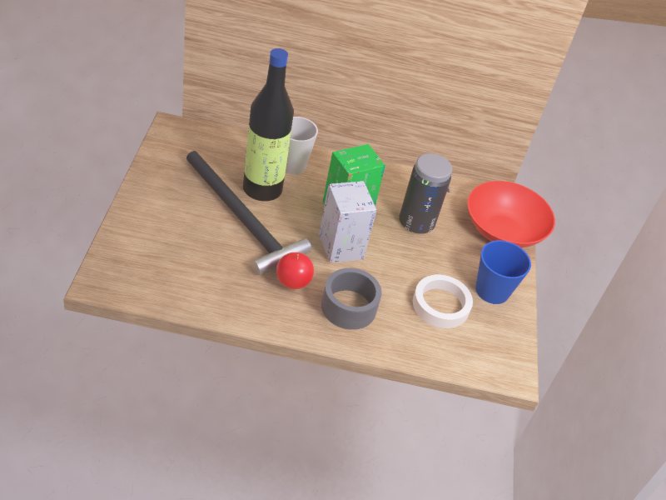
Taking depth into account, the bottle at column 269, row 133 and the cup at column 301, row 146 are 0.13 m apart.
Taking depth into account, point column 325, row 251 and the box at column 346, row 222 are 0.10 m apart.
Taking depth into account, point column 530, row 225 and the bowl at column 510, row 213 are 0.05 m apart.
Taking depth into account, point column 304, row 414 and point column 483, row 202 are 0.98 m apart.
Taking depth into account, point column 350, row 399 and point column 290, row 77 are 0.98 m apart.
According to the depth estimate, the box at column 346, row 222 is 1.45 m from the camera.
